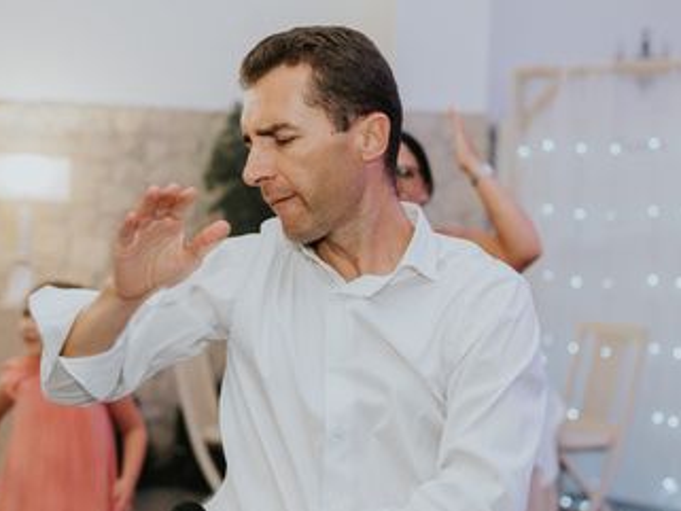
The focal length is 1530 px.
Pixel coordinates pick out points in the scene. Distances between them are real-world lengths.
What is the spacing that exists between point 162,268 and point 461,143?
1954 mm

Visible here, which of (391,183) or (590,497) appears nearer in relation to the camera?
(391,183)

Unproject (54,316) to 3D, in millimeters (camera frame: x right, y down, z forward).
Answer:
(-368, 79, 1959)

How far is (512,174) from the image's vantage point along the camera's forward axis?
778 centimetres

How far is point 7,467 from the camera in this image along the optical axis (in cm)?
420

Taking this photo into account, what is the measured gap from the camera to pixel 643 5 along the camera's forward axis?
9363 mm

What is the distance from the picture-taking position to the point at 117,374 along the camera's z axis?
1.97m

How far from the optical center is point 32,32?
841 cm

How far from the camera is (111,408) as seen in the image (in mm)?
4324

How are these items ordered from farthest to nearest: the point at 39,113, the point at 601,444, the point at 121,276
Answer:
the point at 39,113, the point at 601,444, the point at 121,276

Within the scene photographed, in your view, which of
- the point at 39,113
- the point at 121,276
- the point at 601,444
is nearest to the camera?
the point at 121,276

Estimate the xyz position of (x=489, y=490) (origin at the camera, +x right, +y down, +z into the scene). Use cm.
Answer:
(18, 29, 186)

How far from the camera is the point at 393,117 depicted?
2.04 m

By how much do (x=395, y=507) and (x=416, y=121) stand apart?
22.2 ft

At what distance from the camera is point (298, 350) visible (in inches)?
79.4

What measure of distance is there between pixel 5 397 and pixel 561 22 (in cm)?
575

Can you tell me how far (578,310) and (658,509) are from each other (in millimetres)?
1071

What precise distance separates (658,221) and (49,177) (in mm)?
3065

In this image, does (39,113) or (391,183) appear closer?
(391,183)

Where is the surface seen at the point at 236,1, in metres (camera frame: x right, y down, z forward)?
(-0.59, -1.43, 8.70)

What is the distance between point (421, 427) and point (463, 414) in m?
0.09

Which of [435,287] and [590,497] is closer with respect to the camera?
[435,287]

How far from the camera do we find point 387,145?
2.03 meters
